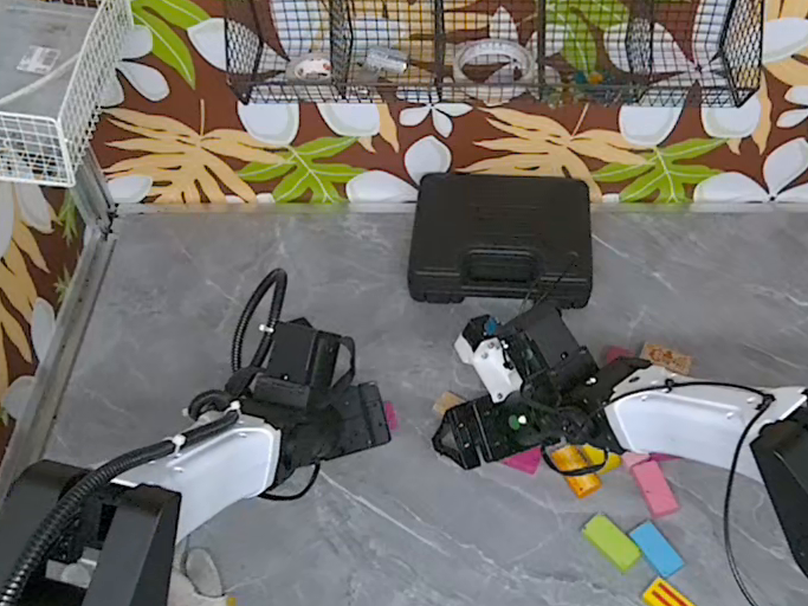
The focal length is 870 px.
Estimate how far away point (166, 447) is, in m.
0.56
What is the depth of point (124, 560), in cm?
47.5
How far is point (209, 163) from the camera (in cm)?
121.5
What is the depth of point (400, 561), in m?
0.91
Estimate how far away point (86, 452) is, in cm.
99.2
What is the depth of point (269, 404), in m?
0.76
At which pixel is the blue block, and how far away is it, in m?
(666, 559), 0.906 m
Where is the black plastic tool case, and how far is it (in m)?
(521, 238), 1.144 m
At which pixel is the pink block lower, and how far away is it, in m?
(660, 500), 0.942 m
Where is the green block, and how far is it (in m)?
(607, 539), 0.917 m
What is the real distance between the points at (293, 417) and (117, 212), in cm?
69.4
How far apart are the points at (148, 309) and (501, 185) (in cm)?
49.6
